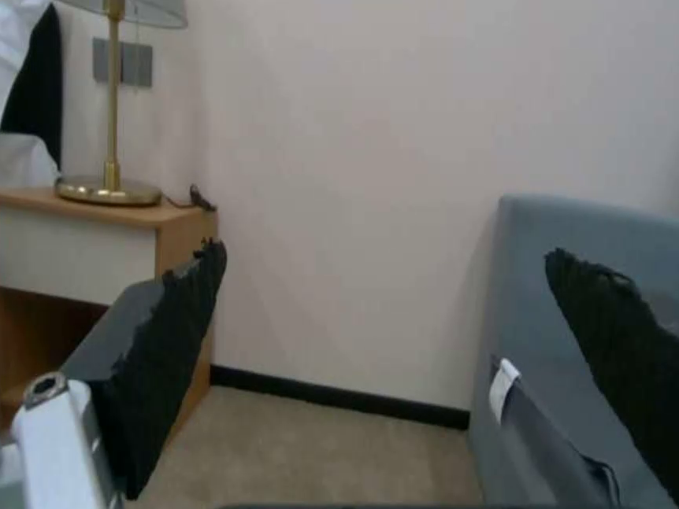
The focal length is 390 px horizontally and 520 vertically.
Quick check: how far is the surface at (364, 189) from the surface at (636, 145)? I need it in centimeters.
80.1
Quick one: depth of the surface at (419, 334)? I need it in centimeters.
119.2
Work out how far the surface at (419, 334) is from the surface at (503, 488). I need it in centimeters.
44.8
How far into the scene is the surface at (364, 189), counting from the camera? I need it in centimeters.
116.1
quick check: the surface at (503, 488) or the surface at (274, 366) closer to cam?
surface at (503, 488)
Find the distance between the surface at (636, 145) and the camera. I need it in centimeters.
108.1
